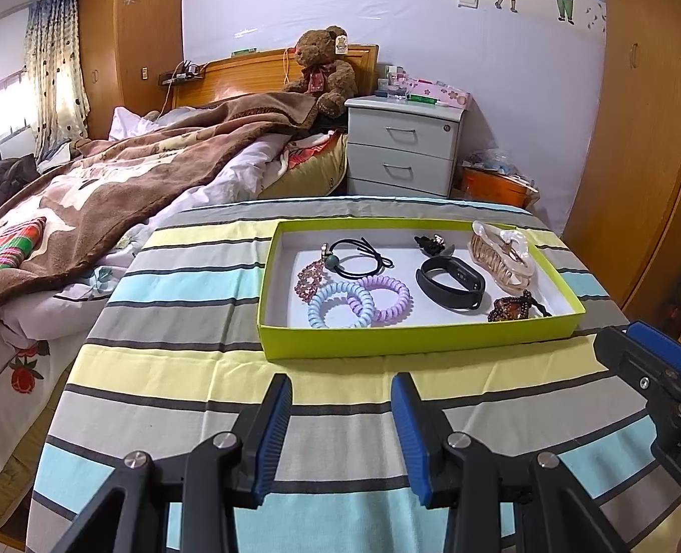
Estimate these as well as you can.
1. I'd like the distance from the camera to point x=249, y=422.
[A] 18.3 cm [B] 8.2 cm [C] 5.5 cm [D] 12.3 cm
[B] 8.2 cm
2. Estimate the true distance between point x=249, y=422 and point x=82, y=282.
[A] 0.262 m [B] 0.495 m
[B] 0.495 m
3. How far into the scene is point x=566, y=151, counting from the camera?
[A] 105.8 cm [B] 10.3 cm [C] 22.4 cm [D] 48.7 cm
[A] 105.8 cm
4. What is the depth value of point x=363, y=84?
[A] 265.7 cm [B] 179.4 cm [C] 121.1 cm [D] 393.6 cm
[C] 121.1 cm
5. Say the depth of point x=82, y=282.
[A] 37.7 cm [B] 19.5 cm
[A] 37.7 cm
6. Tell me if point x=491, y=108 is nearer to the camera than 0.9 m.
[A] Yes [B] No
[B] No
